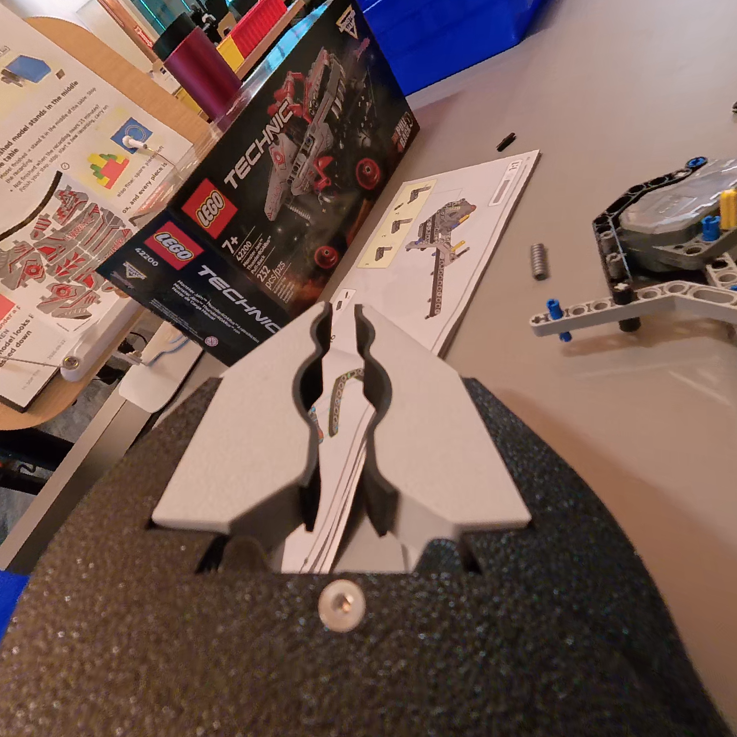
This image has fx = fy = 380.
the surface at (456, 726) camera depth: 4.4cm.
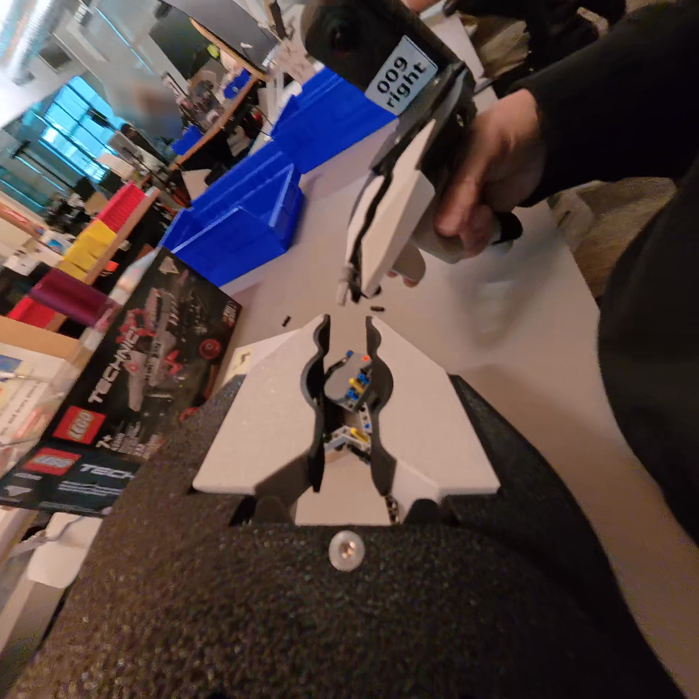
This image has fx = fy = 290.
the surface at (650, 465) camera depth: 14.3cm.
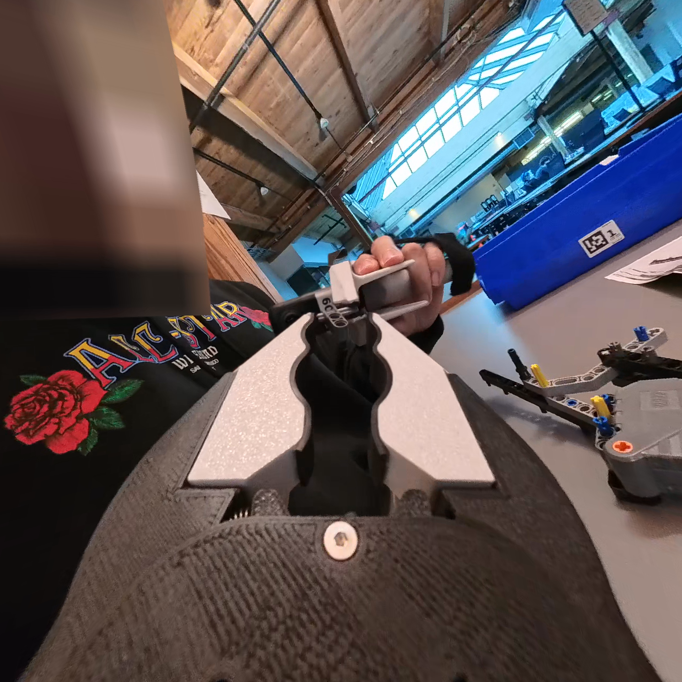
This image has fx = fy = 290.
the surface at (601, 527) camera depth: 13.0cm.
